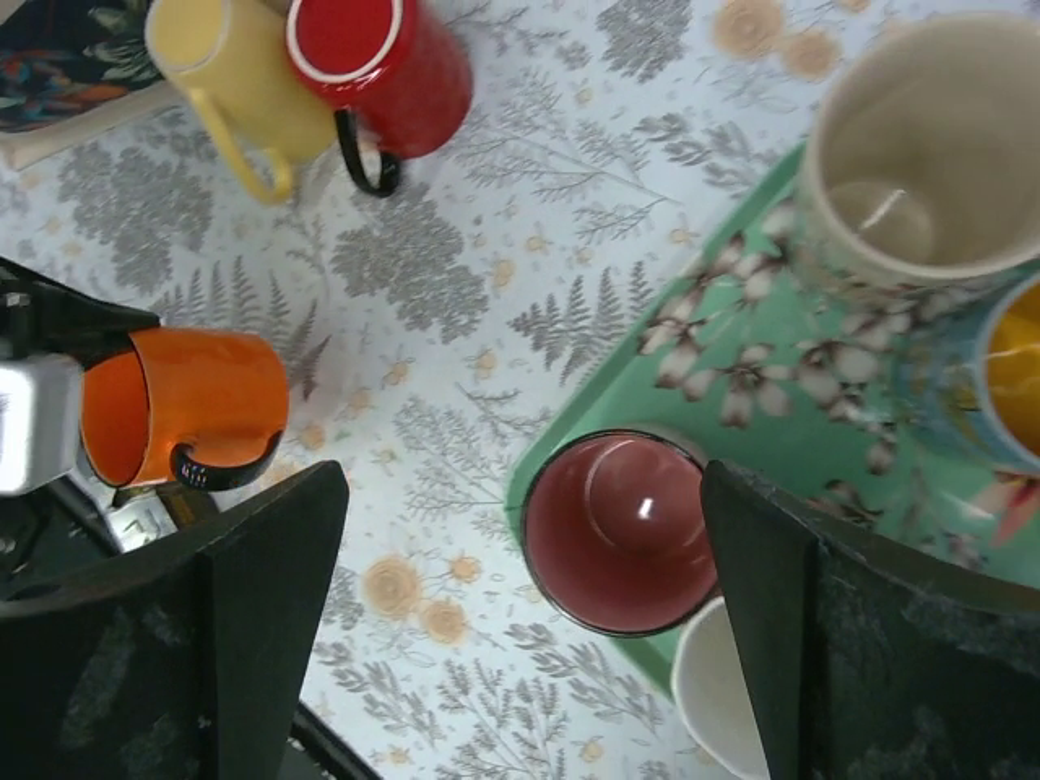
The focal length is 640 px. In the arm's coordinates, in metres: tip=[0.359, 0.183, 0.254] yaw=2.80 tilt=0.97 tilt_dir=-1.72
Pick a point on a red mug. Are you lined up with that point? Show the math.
Red mug: pixel (381, 60)
Where the gripper would land if lowered vertically: (631, 457)
Gap right in the image ≈ -0.118 m
Gap up in the image ≈ 0.213 m
Image right, in the arm's axes = (cos(yaw), sin(yaw)) = (cos(2.80), sin(2.80)) = (-0.942, 0.335)
Image up, in the arm's axes = (-sin(yaw), cos(yaw)) = (-0.335, -0.942)
Move = gap right × image right + gap up × image up = -0.118 × (-0.942, 0.335) + 0.213 × (-0.335, -0.942) = (0.040, -0.240) m
Target = tip + move = (0.359, 0.183) + (0.040, -0.240) = (0.399, -0.057) m
Length of the move = √(0.040² + (-0.240)²) = 0.243 m
Lined up (within 0.02 m)? 0.243 ≥ 0.02, so no
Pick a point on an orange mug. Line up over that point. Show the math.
Orange mug: pixel (189, 407)
Where the gripper would land if lowered vertically: (631, 457)
Gap right in the image ≈ -0.212 m
Gap up in the image ≈ 0.029 m
Image right, in the arm's axes = (cos(yaw), sin(yaw)) = (cos(2.80), sin(2.80)) = (-0.942, 0.335)
Image up, in the arm's axes = (-sin(yaw), cos(yaw)) = (-0.335, -0.942)
Move = gap right × image right + gap up × image up = -0.212 × (-0.942, 0.335) + 0.029 × (-0.335, -0.942) = (0.190, -0.098) m
Target = tip + move = (0.359, 0.183) + (0.190, -0.098) = (0.549, 0.085) m
Length of the move = √(0.190² + (-0.098)²) = 0.214 m
Lined up before the move (within 0.02 m)? 0.214 ≥ 0.02, so no
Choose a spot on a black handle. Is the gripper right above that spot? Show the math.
Black handle: pixel (384, 187)
Where the gripper would land if lowered vertically: (631, 457)
Gap right in the image ≈ -0.155 m
Gap up in the image ≈ 0.176 m
Image right, in the arm's axes = (cos(yaw), sin(yaw)) = (cos(2.80), sin(2.80)) = (-0.942, 0.335)
Image up, in the arm's axes = (-sin(yaw), cos(yaw)) = (-0.335, -0.942)
Move = gap right × image right + gap up × image up = -0.155 × (-0.942, 0.335) + 0.176 × (-0.335, -0.942) = (0.087, -0.218) m
Target = tip + move = (0.359, 0.183) + (0.087, -0.218) = (0.446, -0.035) m
Length of the move = √(0.087² + (-0.218)²) = 0.235 m
Lined up (within 0.02 m)? 0.235 ≥ 0.02, so no
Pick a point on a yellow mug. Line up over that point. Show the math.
Yellow mug: pixel (218, 49)
Where the gripper would land if lowered vertically: (631, 457)
Gap right in the image ≈ -0.207 m
Gap up in the image ≈ 0.224 m
Image right, in the arm's axes = (cos(yaw), sin(yaw)) = (cos(2.80), sin(2.80)) = (-0.942, 0.335)
Image up, in the arm's axes = (-sin(yaw), cos(yaw)) = (-0.335, -0.942)
Move = gap right × image right + gap up × image up = -0.207 × (-0.942, 0.335) + 0.224 × (-0.335, -0.942) = (0.120, -0.280) m
Target = tip + move = (0.359, 0.183) + (0.120, -0.280) = (0.479, -0.097) m
Length of the move = √(0.120² + (-0.280)²) = 0.305 m
Lined up before the move (within 0.02 m)? 0.305 ≥ 0.02, so no
